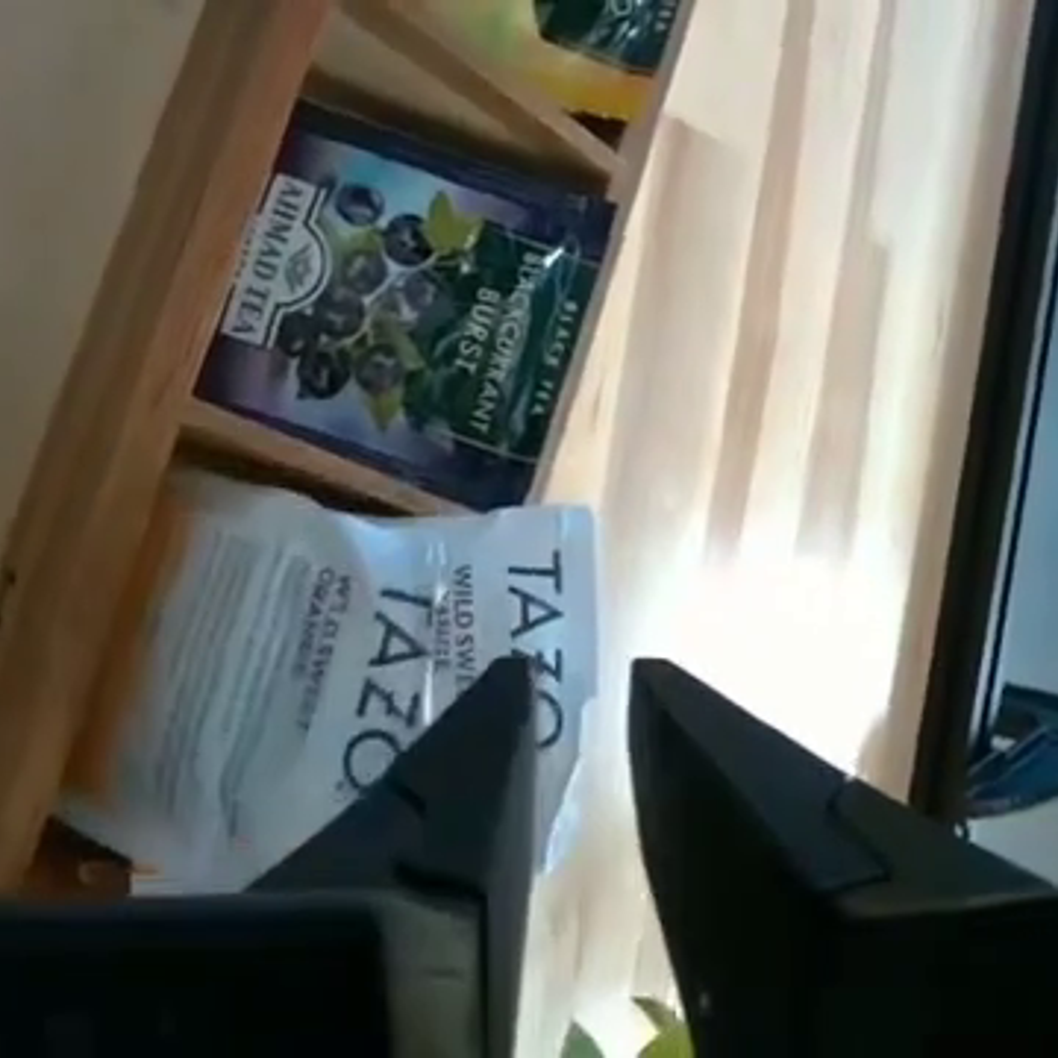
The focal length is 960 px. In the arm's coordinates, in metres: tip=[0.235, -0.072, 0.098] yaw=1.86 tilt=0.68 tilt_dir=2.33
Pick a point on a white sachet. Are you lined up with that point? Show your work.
White sachet: pixel (312, 648)
Spot straight below the gripper: (382, 627)
Error right in the picture ≈ -0.009 m
Error up in the picture ≈ -0.003 m
Picture right, in the arm's axes = (cos(yaw), sin(yaw)) = (cos(1.86), sin(1.86)) = (-0.285, 0.958)
Picture up, in the arm's axes = (-sin(yaw), cos(yaw)) = (-0.958, -0.285)
Move = error right · picture right + error up · picture up = -0.009 · (-0.285, 0.958) + (-0.003) · (-0.958, -0.285) = (0.005, -0.008) m
New position = tip + move = (0.235, -0.072) + (0.005, -0.008) = (0.240, -0.080) m
Distance to move = √(0.005² + (-0.008)²) = 0.009 m
Lined up (within 0.02 m)? 0.009 < 0.02, so yes
